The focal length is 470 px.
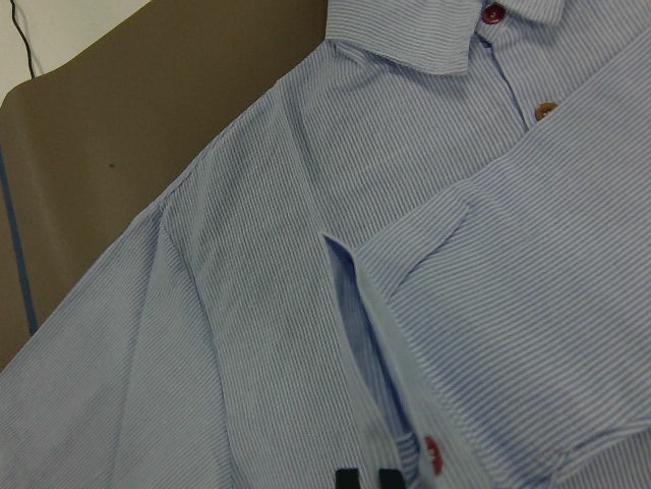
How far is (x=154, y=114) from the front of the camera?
0.37 metres

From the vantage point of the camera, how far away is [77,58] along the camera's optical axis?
1.356 feet

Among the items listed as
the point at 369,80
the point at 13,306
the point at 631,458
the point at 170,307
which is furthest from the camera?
the point at 13,306

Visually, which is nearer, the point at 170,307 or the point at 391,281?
the point at 391,281

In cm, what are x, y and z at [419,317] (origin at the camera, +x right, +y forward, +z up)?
(5.5, 27.7, -4.4)

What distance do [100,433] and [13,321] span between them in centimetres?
13.2

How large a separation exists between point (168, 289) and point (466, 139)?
0.23 meters

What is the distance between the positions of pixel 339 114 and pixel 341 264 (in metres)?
0.12

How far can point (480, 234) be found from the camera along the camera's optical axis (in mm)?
272

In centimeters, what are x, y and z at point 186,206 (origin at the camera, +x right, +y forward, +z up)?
(-10.5, 35.2, 2.7)

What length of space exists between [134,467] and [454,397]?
236mm

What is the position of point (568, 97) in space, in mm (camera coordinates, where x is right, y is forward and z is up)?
(136, 265, 82)

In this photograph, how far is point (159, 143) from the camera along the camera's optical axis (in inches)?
14.54

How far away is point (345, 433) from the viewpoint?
28.7cm

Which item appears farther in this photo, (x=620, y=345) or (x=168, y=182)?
(x=168, y=182)

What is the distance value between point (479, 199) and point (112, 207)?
281 millimetres

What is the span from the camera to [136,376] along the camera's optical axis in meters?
0.35

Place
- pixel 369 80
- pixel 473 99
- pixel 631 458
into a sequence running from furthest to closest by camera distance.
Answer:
pixel 369 80 > pixel 473 99 > pixel 631 458

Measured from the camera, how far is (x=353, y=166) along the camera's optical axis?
12.19 inches

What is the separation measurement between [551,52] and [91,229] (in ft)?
1.17

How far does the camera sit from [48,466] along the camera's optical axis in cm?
36.8

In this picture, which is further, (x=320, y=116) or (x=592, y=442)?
(x=320, y=116)

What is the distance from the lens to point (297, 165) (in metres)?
0.32
